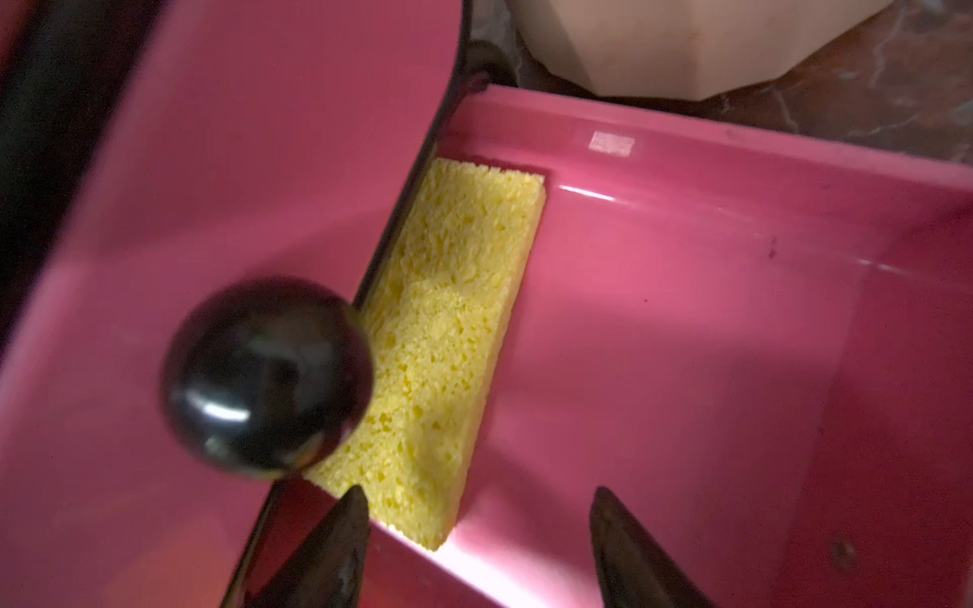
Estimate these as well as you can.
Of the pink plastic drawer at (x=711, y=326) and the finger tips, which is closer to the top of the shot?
The pink plastic drawer at (x=711, y=326).
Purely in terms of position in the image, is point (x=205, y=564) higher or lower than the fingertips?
Lower.
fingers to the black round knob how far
Approx. 7.0 centimeters.
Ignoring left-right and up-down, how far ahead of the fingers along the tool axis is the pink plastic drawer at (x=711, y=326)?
Approx. 3.3 centimeters.
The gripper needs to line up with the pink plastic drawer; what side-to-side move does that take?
7.4 centimeters to the right.
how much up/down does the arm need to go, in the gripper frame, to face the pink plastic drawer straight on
3.4 centimeters up.
